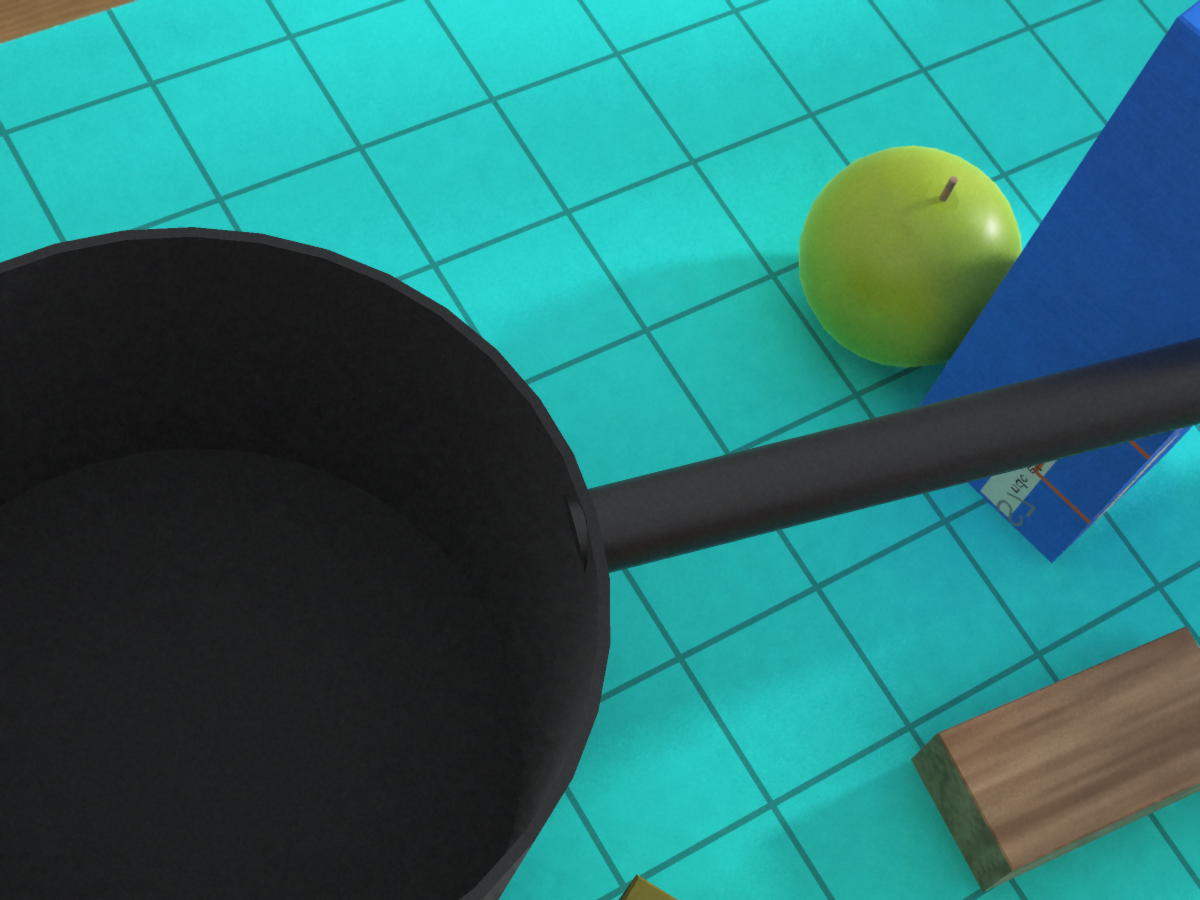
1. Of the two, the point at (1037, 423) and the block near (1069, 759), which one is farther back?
The block near (1069, 759).
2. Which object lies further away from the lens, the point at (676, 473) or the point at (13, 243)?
The point at (13, 243).
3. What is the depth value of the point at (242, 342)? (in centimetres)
Roughly 52.8 cm.
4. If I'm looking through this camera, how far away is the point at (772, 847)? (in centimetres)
Roughly 55.6 cm.
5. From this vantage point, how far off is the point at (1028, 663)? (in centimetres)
Roughly 60.0 cm.
